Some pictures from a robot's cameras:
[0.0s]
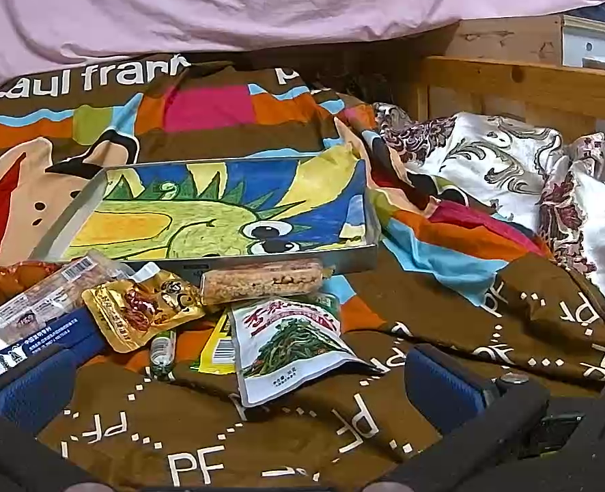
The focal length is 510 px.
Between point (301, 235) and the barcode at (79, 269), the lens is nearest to the barcode at (79, 269).
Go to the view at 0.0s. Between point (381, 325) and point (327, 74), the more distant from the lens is point (327, 74).
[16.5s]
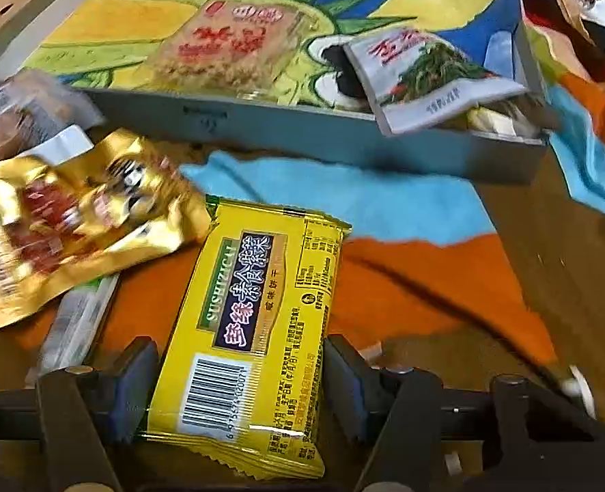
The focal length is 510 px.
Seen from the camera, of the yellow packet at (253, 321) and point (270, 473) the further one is the yellow packet at (253, 321).
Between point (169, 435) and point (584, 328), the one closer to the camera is point (169, 435).
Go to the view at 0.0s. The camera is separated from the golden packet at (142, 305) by 37.8 cm.
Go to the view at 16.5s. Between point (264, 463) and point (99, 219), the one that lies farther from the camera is point (99, 219).
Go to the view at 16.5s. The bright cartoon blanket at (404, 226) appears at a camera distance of 20.6 cm.
